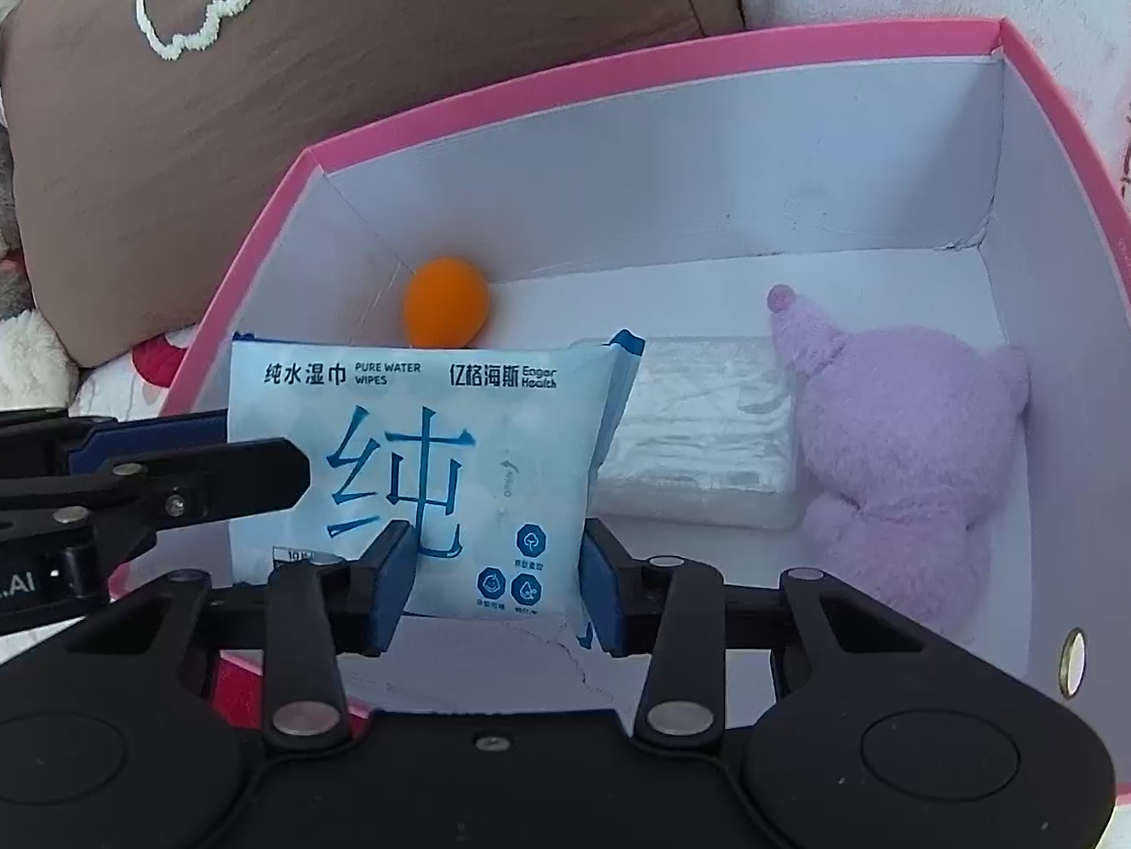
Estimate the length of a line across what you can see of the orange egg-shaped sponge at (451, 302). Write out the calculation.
Actual size ≈ 4.2 cm
Edge pixels: (402, 302), (492, 302)
Size in pixels = 492 - 402 = 90 px
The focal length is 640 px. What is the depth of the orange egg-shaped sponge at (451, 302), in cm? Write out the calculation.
Distance from the camera = focal length * actual size / size in pixels = 640 * 4.2 / 90 = 29.9 cm
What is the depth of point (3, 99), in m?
0.425
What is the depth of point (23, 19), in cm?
36.7
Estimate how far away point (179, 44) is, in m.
0.261
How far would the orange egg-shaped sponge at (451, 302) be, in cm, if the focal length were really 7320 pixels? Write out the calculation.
Distance from the camera = focal length * actual size / size in pixels = 7320 * 4.2 / 90 = 341.6 cm
